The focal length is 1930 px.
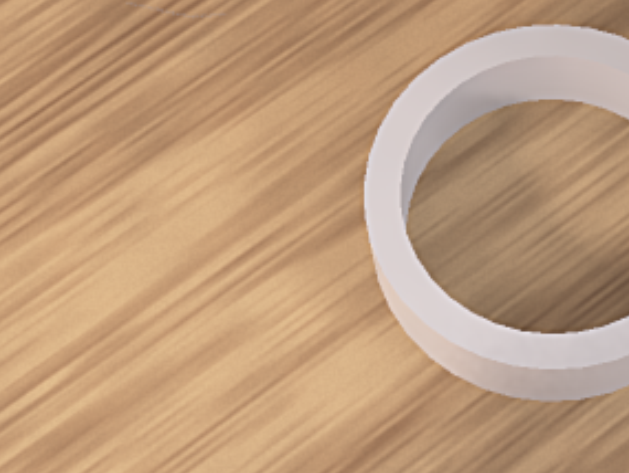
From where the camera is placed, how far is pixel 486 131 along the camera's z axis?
0.513 metres

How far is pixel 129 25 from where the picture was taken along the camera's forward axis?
0.536 m

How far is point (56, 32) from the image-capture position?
1.763 ft

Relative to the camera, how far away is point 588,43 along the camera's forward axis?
49.3 cm
